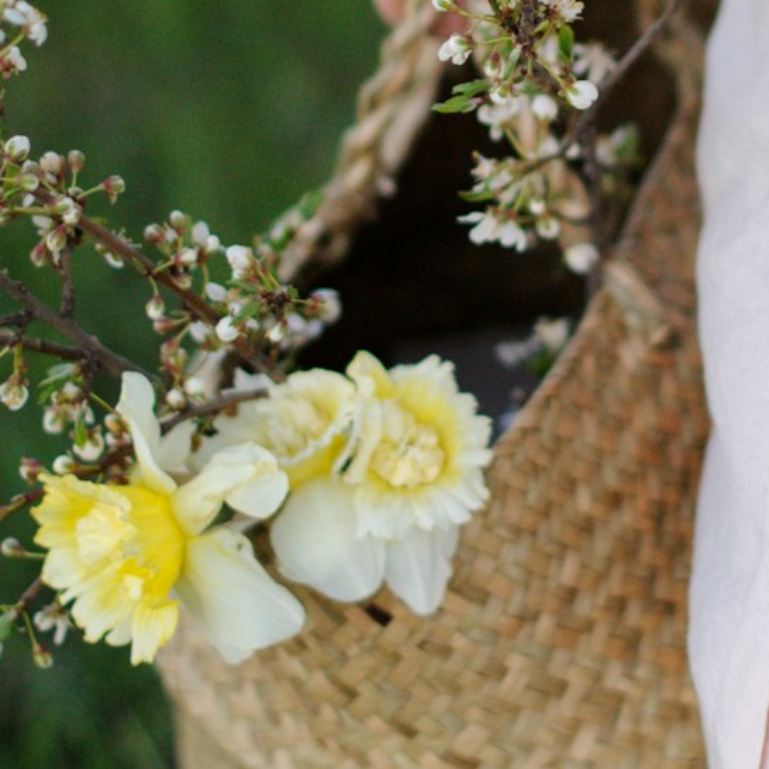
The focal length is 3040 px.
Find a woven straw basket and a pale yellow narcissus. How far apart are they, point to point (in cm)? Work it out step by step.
Woven straw basket: at (548, 610), depth ≈ 96.8 cm
Pale yellow narcissus: at (165, 542), depth ≈ 85.6 cm
Gap in the image plane ≈ 11.6 cm
Depth gap = 96.8 − 85.6 = 11.2 cm
Total distance = √(gap in the image plane² + depth gap²) = √(11.6² + 11.2²) = 16.1 cm
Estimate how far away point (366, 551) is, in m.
0.897
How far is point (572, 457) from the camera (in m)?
0.979
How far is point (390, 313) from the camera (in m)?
1.164
